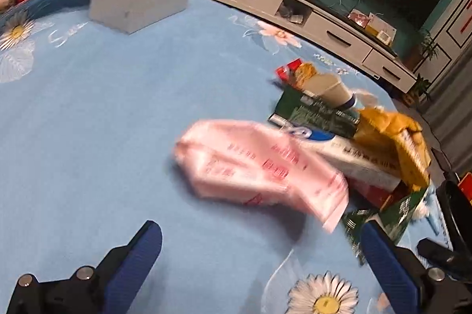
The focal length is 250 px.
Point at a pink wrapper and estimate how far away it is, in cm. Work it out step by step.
Position in the image: (266, 169)
Opposite edges: (175, 145), (348, 191)
Apparent span = √((348 - 175)² + (191 - 145)²) = 179 px
Actual span ≈ 13.4 cm
Depth = focal length · actual span / apparent span = 250 · 13.4 / 179 = 18.7 cm
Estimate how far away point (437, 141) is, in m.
2.108
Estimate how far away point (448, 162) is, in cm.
188.8
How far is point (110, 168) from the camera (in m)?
0.168
